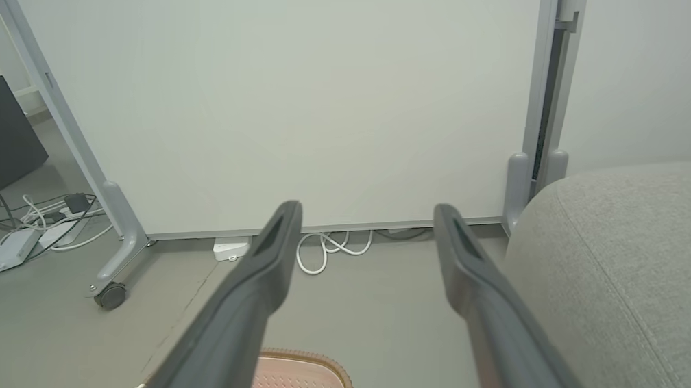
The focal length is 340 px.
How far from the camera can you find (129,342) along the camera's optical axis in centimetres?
72.4

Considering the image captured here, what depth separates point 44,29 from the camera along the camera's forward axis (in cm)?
67.1

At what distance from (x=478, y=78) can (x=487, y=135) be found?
119 millimetres

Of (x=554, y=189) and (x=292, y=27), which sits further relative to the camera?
(x=292, y=27)

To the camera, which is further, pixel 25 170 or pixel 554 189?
pixel 25 170

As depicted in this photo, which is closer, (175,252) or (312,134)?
(312,134)

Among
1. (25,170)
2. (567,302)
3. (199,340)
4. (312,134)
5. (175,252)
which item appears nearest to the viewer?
(199,340)

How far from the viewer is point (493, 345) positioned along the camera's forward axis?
0.061 m

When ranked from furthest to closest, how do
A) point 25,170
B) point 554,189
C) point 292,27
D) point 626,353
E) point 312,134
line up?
point 25,170, point 312,134, point 292,27, point 554,189, point 626,353

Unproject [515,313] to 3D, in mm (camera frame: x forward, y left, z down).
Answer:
(63, -33, 23)

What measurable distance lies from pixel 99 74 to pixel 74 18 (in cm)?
10.8

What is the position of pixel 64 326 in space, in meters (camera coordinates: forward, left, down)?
(0.793, 0.649, 0.306)

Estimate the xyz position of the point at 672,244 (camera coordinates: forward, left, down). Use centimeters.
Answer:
(25.5, -27.6, 4.3)

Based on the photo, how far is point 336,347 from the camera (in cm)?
63.3

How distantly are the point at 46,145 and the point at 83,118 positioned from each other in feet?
6.041

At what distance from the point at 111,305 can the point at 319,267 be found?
493mm

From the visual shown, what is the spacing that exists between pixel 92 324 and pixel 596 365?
958 mm

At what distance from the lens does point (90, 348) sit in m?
0.725

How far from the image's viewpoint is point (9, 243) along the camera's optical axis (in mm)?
1098

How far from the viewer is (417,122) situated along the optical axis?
66.6cm

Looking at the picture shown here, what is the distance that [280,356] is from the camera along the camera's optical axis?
0.465 m

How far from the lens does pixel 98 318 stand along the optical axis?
31.32 inches

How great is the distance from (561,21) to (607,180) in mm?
344
